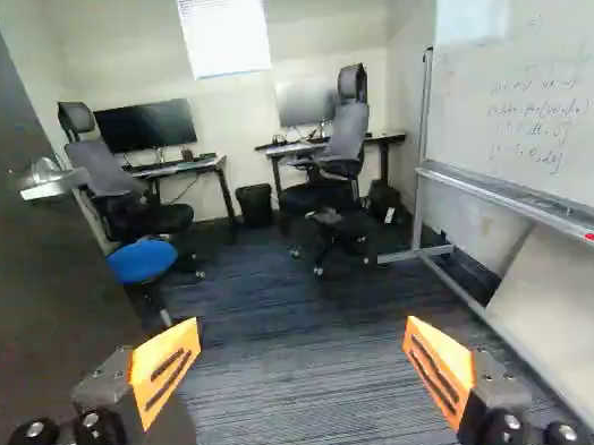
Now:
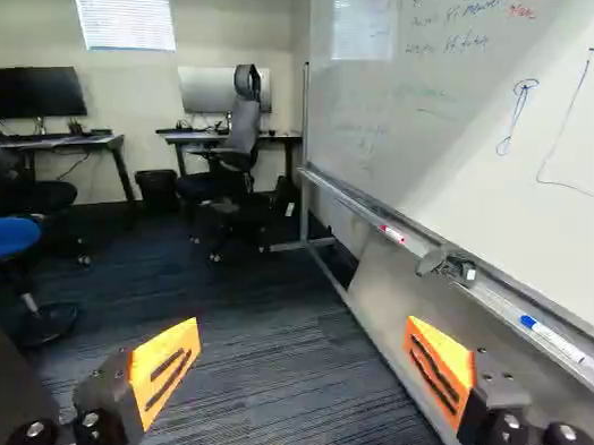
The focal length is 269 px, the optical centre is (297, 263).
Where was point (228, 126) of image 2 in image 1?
[322, 134]
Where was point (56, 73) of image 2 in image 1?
[171, 105]
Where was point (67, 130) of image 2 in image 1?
[181, 157]
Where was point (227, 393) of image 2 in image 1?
[361, 431]
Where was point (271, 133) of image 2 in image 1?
[368, 135]
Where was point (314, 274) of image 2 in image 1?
[434, 289]
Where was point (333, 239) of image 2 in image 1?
[451, 247]
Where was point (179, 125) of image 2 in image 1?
[275, 139]
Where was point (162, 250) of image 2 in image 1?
[265, 263]
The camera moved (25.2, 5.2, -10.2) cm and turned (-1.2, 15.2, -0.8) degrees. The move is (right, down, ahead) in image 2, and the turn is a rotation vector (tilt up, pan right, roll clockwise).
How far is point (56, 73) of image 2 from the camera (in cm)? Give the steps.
Match in image 1: (171, 105)
Lens distortion: too large to triangulate
Depth ≈ 205.6 cm
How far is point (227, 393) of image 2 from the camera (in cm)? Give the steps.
Match in image 1: (361, 431)
Lens distortion: small
Without the rotation = (361, 431) rotated by (1.2, -15.2, 0.8) degrees = (286, 419)
Parallax in x = 286 - 227 = 59 px
Pixels from centre = 286 - 297 = -11 px
Depth = (focal length × move right - pixels from centre × move ahead) / parallax = (269 × 25.2 - (-11) × (-10.2)) / 59 = (6778.8 - 112.2) / 59 = 6666.6 / 59 = 113.0 cm
